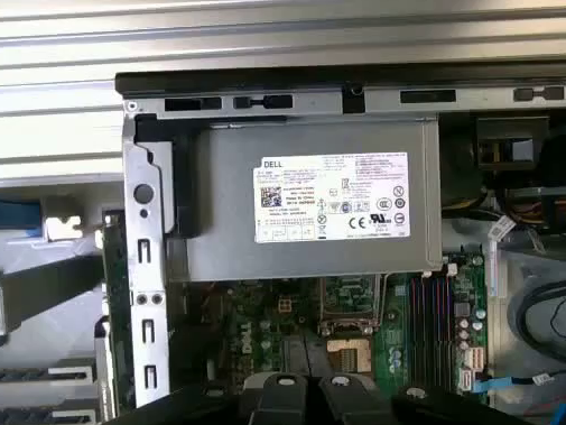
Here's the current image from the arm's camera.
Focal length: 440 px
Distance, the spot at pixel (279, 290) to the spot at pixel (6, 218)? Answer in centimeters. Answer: 20.7 centimeters
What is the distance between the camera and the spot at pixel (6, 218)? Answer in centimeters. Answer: 29.2 centimeters
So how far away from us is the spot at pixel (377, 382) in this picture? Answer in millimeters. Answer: 368 millimeters
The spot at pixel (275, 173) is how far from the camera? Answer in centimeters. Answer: 22.3 centimeters
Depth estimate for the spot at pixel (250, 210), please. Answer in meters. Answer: 0.222 meters
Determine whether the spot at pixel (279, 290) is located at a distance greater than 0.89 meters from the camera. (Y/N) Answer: N
